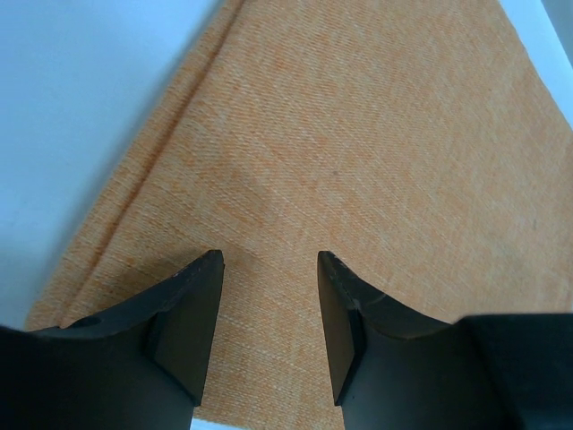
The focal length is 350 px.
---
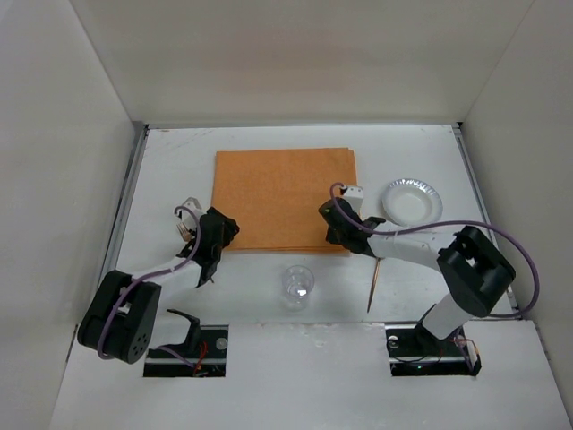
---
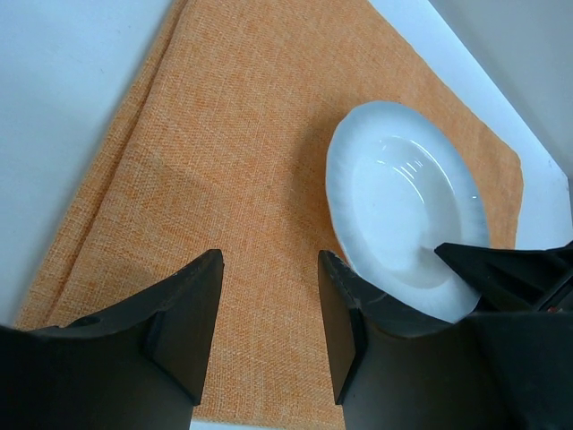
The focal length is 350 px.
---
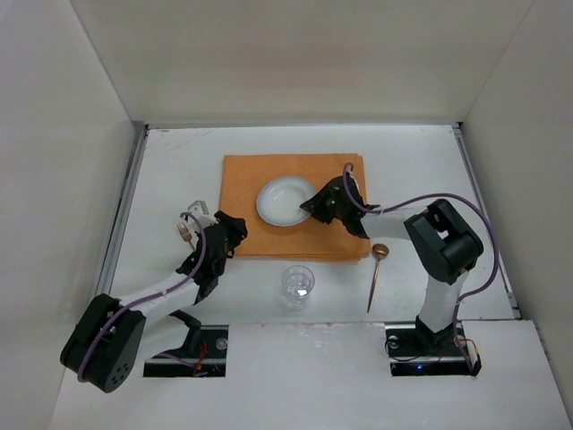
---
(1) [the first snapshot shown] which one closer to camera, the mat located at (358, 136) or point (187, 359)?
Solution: point (187, 359)
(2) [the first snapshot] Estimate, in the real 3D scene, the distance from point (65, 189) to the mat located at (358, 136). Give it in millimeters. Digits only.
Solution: 148
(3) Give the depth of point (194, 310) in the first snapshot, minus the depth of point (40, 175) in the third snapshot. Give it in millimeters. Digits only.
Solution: -59
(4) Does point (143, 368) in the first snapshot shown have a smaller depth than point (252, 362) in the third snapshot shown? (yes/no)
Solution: yes
